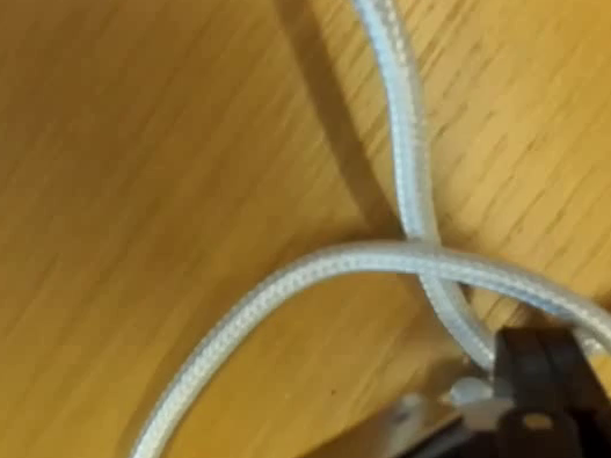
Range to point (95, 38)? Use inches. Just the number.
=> 6.5
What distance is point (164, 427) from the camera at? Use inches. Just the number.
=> 7.0
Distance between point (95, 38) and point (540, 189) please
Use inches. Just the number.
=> 3.7
